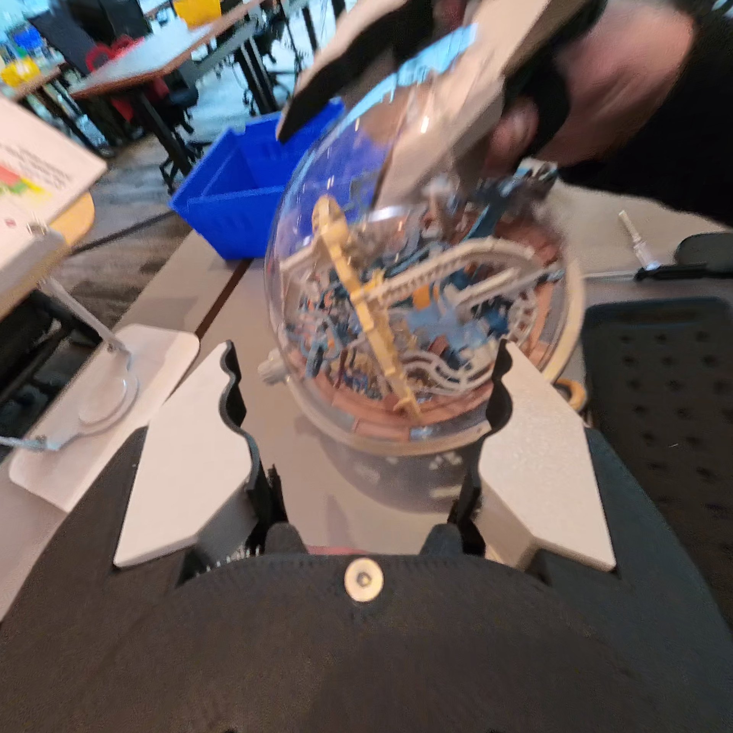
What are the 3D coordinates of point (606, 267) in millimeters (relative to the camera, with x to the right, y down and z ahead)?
(249, -103, 320)

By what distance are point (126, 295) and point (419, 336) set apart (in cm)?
240.2

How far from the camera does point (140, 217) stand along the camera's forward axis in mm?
2459

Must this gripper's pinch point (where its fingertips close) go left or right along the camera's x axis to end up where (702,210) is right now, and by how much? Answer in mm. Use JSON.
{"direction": "right", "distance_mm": 224}

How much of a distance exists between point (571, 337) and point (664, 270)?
0.736ft

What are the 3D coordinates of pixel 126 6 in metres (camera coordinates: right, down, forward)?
(-2.097, -3.145, 2.688)

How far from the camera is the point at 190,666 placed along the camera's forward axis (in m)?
0.041

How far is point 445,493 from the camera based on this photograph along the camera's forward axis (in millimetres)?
249

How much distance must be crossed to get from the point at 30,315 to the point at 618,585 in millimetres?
1533

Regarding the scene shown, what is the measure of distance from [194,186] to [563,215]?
500 millimetres

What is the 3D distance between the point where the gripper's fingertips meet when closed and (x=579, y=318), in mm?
115

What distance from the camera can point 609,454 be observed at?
75mm

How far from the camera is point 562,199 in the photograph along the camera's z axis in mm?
386

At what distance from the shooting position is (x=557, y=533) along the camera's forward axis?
59 mm

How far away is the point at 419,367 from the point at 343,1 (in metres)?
1.457

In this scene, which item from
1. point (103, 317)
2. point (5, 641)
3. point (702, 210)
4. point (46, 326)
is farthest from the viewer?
point (103, 317)

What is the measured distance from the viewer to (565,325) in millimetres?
163

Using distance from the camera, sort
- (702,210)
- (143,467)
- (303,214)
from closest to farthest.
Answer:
(143,467) → (303,214) → (702,210)

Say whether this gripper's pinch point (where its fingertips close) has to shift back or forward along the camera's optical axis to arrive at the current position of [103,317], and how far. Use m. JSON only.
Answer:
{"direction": "forward", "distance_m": 1.722}

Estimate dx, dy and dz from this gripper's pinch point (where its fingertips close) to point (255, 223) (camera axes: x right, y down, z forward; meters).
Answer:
(-0.150, -0.177, 0.263)

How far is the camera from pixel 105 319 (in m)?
1.860

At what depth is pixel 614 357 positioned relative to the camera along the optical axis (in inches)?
10.01

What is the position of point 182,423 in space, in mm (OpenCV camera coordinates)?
(-50, 16, 84)

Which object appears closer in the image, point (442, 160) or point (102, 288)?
point (442, 160)

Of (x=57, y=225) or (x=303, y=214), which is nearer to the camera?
(x=303, y=214)

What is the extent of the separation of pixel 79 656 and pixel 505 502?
7.4 cm
